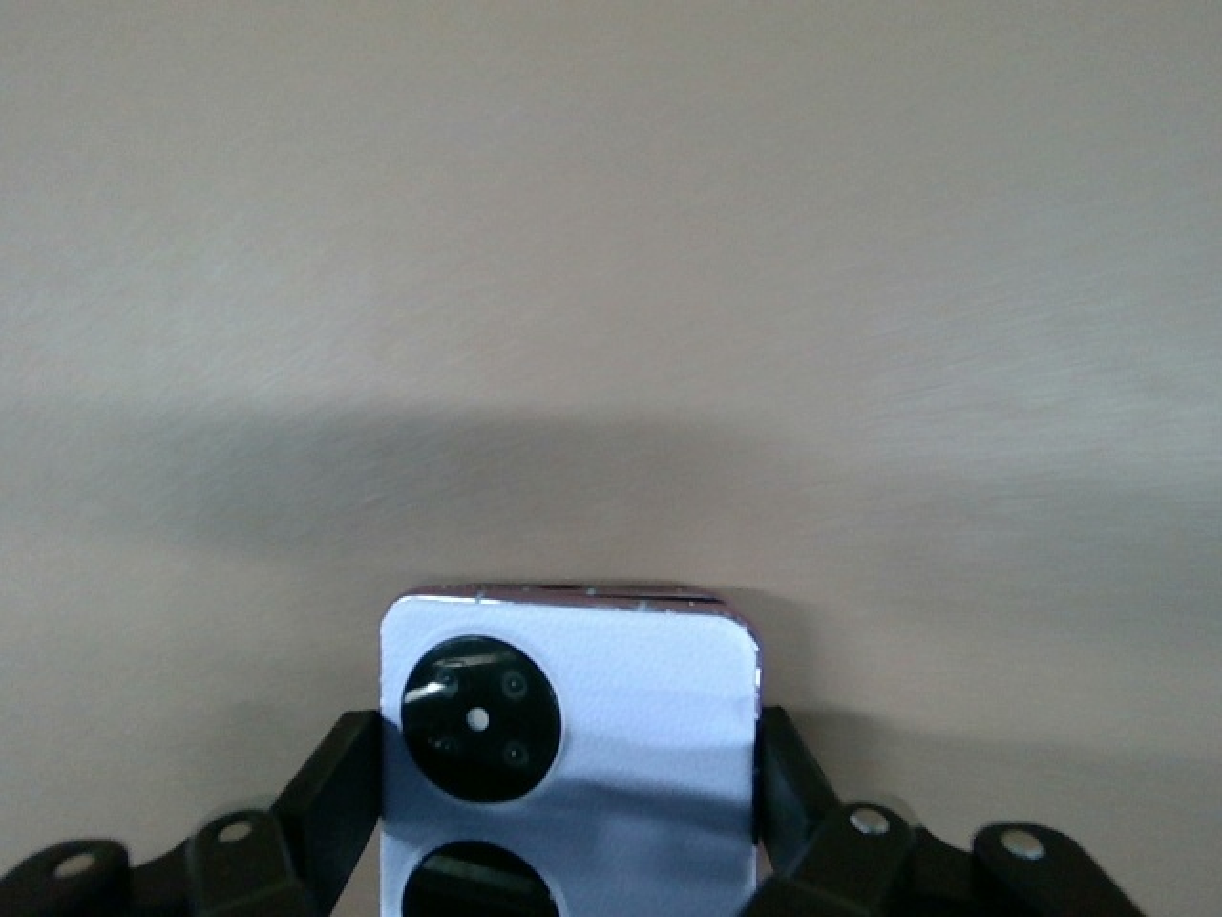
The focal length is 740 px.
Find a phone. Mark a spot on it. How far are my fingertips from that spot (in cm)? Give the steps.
Where the fingertips would meet: at (567, 730), depth ≈ 16.4 cm
Phone: at (569, 744), depth ≈ 13.3 cm
Forward = object depth − fingertip depth = 13.3 − 16.4 = -3.1 cm
Right of the fingertips ≈ 0.3 cm
Down from the fingertips ≈ -0.9 cm
Distance = √(forward² + right² + down²) = √((-3.1)² + 0.3² + (-0.9)²) = 3.2 cm
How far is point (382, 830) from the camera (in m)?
0.138
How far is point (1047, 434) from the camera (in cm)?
14.5
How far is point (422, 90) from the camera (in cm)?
16.3
